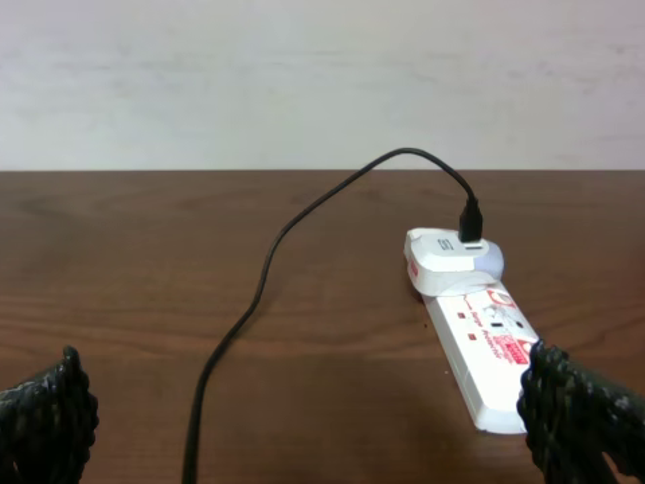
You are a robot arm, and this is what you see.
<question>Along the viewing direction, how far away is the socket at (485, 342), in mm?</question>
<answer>The camera is 307 millimeters from the socket at (485, 342).</answer>
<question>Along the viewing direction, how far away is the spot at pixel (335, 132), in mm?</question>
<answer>The camera is 596 millimeters from the spot at pixel (335, 132).</answer>
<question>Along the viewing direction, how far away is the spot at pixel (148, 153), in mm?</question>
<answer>The camera is 595 millimeters from the spot at pixel (148, 153).</answer>
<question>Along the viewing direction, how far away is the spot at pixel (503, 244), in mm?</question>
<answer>The camera is 466 millimeters from the spot at pixel (503, 244).</answer>
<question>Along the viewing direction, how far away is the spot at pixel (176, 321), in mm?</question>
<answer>The camera is 350 millimeters from the spot at pixel (176, 321).</answer>
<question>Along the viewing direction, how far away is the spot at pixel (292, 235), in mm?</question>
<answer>The camera is 469 millimeters from the spot at pixel (292, 235).</answer>
